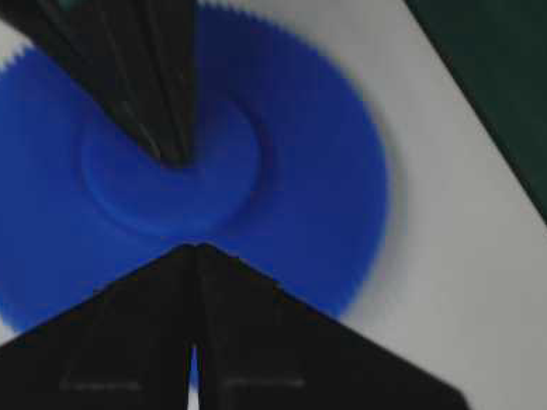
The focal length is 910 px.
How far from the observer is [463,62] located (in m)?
0.415

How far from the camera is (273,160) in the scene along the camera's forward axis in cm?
32.6

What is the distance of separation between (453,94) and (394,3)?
50 mm

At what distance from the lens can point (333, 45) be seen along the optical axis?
0.376 metres

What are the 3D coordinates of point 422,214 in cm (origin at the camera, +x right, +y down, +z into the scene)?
(5.4, 0.3, 34.0)

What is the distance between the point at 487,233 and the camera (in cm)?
33.8

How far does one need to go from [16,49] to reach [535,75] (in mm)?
222

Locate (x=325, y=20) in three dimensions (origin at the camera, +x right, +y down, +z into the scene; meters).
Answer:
(0.021, -0.076, 0.381)

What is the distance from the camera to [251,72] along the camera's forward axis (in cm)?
34.0

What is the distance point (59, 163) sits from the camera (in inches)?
12.40

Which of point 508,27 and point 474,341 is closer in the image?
point 474,341

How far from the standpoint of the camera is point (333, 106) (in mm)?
340

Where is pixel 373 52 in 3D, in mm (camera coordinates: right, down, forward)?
(40, -61, 375)

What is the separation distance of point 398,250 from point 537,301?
51 millimetres

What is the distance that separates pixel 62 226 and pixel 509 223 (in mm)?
161

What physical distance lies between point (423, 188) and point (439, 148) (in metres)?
0.019

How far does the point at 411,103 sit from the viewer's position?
14.31 inches

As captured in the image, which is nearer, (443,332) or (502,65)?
(443,332)

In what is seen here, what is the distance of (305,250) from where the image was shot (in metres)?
0.313

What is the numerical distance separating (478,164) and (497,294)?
5.3 cm
